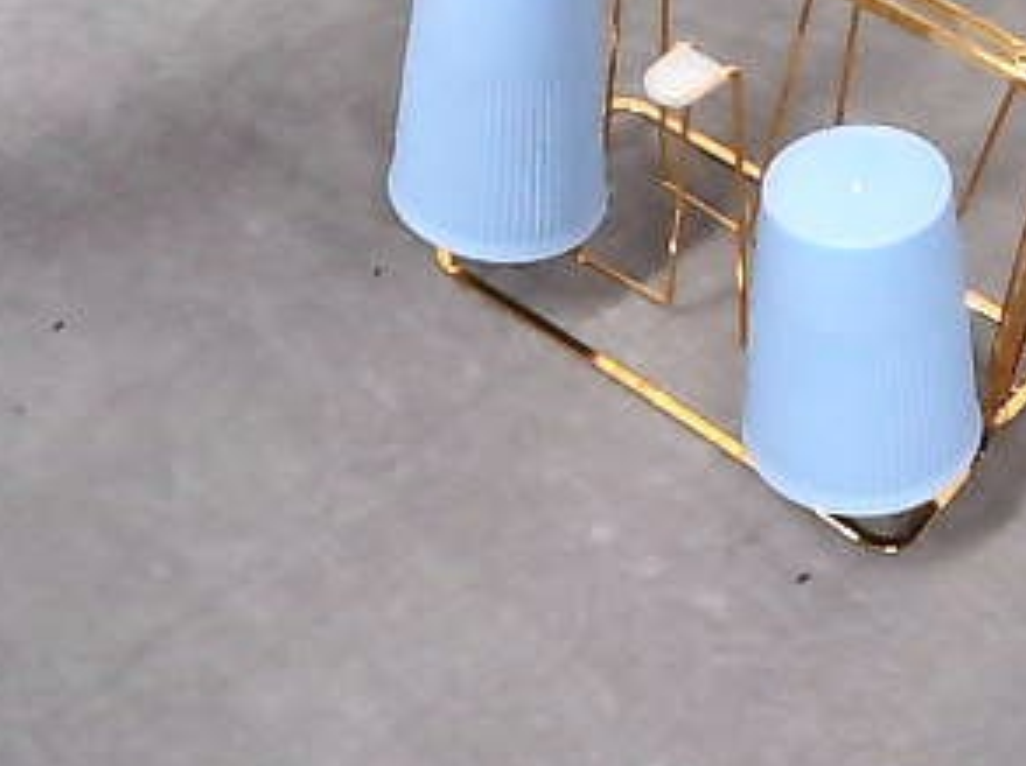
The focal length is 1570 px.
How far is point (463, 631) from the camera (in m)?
0.537
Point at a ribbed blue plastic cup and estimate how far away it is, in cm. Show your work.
Location: (495, 152)
Opposite edges: (404, 75), (600, 75)
Span in the image = 600 − 404 = 196 px
Actual span ≈ 6.5 cm
Distance from the camera = focal length × actual span / span in the image = 1570 × 6.5 / 196 = 52.1 cm
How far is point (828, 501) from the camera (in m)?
0.514
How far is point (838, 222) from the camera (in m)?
0.454
